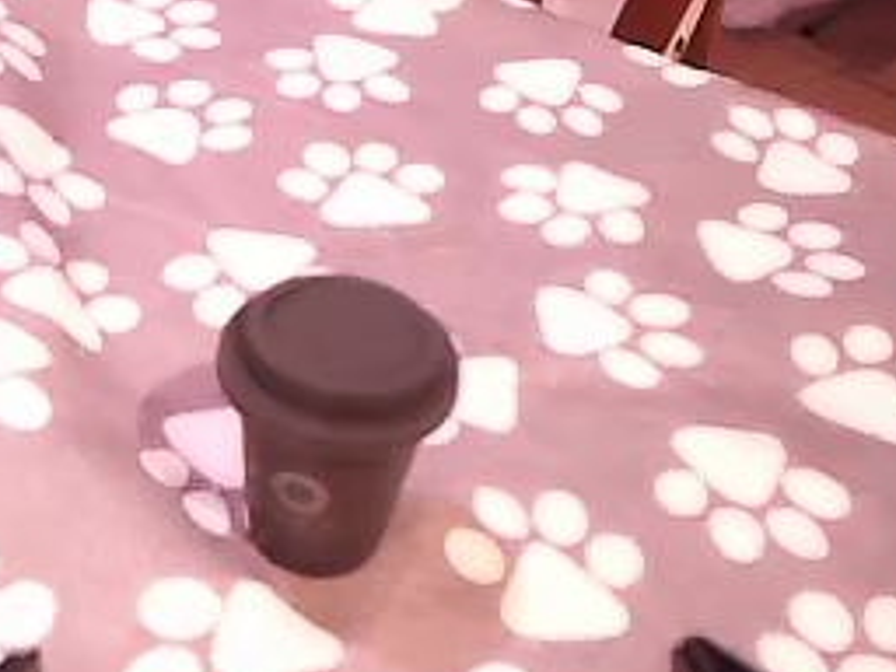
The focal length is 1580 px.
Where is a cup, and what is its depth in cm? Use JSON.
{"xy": [334, 369], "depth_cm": 22.2}
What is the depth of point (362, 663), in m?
0.23
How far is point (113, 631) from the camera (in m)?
0.23
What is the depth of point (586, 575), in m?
0.25
